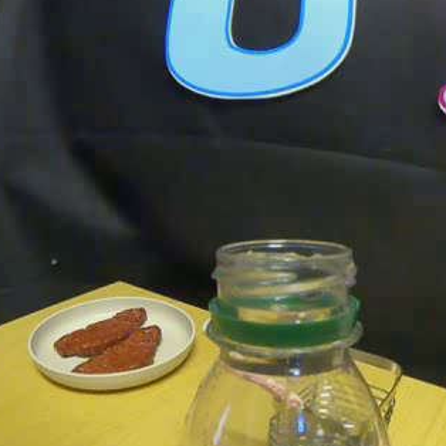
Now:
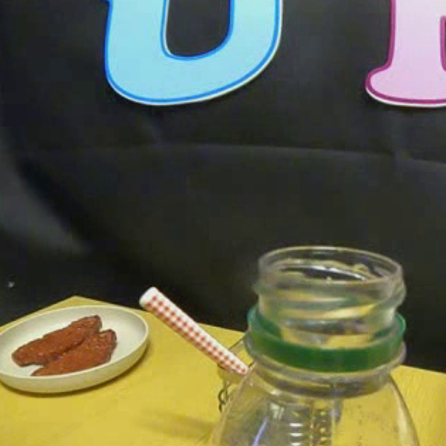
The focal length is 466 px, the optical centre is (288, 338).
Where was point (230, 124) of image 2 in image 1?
[295, 125]
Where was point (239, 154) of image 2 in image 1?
[302, 156]
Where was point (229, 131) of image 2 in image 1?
[293, 132]
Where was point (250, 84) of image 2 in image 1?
[318, 85]
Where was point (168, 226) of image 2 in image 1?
[222, 223]
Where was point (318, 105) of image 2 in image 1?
[387, 115]
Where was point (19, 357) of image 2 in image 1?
[61, 347]
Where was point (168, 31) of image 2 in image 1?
[233, 22]
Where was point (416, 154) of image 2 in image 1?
out of view
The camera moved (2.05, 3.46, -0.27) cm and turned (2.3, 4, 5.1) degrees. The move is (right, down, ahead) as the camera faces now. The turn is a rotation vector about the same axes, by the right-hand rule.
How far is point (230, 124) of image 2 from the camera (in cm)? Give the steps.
In image 1: (295, 125)
Lens distortion: too large to triangulate
Depth ≈ 53.7 cm
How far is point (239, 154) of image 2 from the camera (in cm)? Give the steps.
In image 1: (302, 156)
Lens distortion: too large to triangulate
Depth ≈ 55.2 cm
